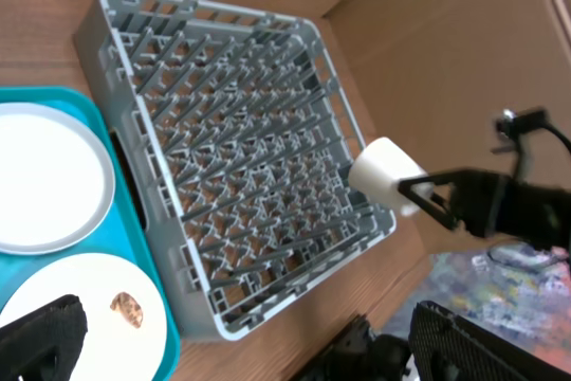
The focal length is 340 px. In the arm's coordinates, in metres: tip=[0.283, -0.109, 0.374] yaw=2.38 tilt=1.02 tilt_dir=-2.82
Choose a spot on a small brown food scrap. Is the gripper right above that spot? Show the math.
Small brown food scrap: pixel (124, 305)
Spot straight below the gripper: (35, 326)
Error right in the picture ≈ 0.093 m
Error up in the picture ≈ 0.028 m
Picture right, in the arm's axes = (cos(yaw), sin(yaw)) = (cos(2.38), sin(2.38)) = (-0.724, 0.690)
Picture up, in the arm's axes = (-sin(yaw), cos(yaw)) = (-0.690, -0.724)
Move = error right × picture right + error up × picture up = 0.093 × (-0.724, 0.690) + 0.028 × (-0.690, -0.724) = (-0.087, 0.044) m
Target = tip + move = (0.283, -0.109) + (-0.087, 0.044) = (0.196, -0.065) m
Distance to move = √((-0.087)² + 0.044²) = 0.097 m
Lined up (within 0.02 m)? 0.097 ≥ 0.02, so no
